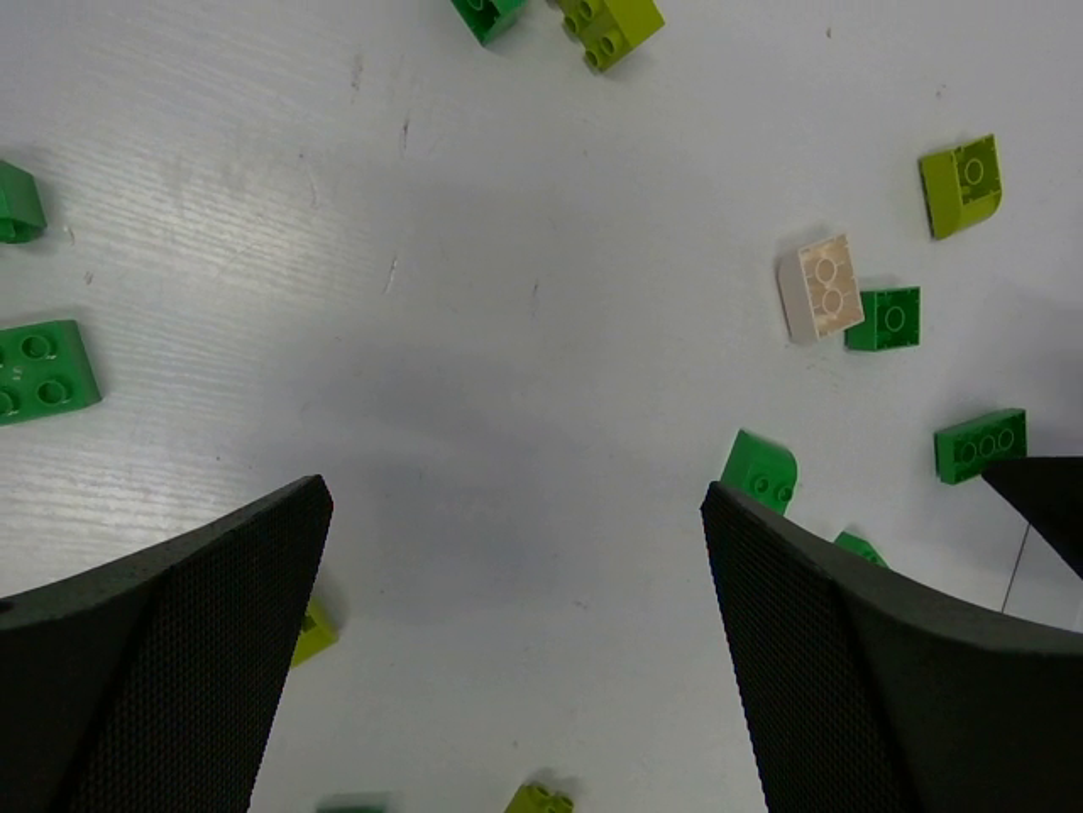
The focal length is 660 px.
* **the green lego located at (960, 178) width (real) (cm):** 4.1
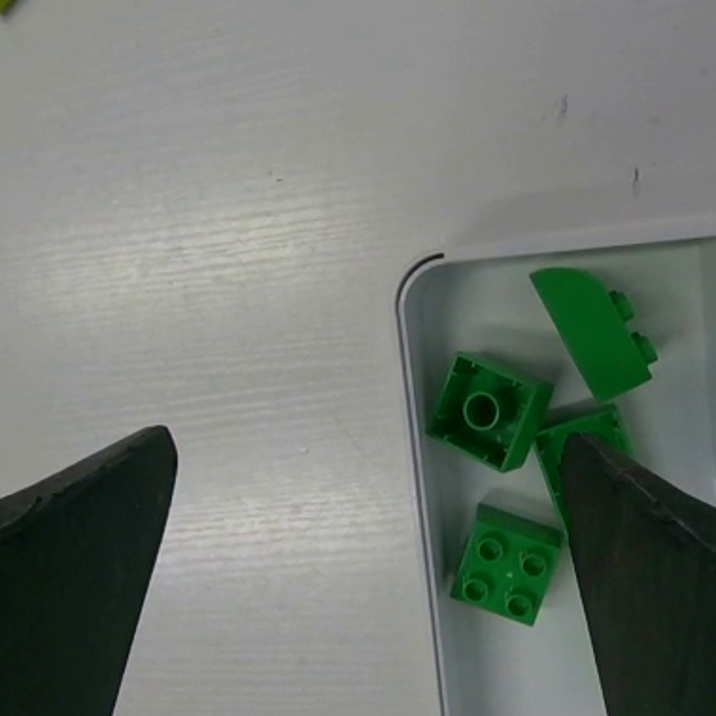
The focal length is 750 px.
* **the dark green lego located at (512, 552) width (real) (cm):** 3.1
